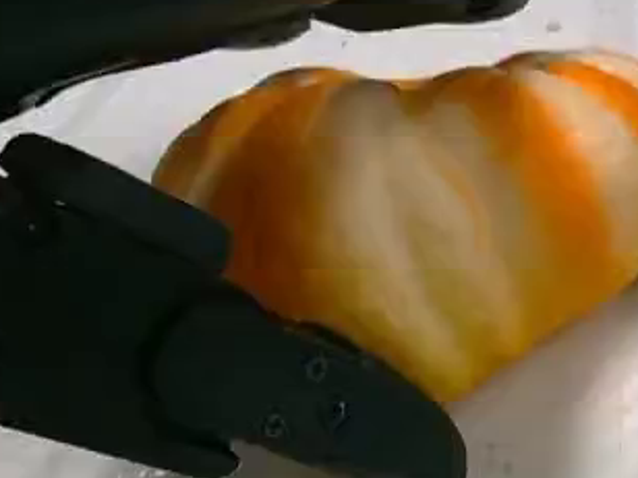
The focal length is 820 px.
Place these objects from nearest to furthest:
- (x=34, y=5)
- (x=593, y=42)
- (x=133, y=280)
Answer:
(x=34, y=5), (x=133, y=280), (x=593, y=42)

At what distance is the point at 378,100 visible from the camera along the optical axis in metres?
0.136

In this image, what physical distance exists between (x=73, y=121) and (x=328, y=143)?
7.32 inches

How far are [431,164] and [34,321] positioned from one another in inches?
2.70

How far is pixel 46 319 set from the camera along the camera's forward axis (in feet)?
0.290

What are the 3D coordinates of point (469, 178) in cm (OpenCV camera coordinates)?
(2.5, -1.0, 13.3)

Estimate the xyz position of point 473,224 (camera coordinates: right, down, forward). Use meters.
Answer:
(0.025, -0.002, 0.132)

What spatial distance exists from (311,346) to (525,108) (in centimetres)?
6.1

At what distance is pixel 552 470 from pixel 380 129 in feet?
0.203

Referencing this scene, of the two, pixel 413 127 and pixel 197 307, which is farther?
pixel 413 127

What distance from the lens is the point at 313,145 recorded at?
13.0 centimetres

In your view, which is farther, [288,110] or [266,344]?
[288,110]

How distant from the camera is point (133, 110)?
0.282m

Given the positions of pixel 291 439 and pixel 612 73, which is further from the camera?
pixel 612 73

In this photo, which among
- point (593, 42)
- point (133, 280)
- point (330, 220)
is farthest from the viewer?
point (593, 42)

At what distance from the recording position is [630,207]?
13.9 centimetres

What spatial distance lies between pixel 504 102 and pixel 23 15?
9.2cm

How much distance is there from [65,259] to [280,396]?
0.102 feet

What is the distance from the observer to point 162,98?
28.1 cm

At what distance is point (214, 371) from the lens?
3.85 inches

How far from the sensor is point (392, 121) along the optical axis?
0.440ft

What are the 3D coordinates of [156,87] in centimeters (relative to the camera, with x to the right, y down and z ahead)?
(-5.7, -5.3, 28.9)

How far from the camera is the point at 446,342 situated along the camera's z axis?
133 mm
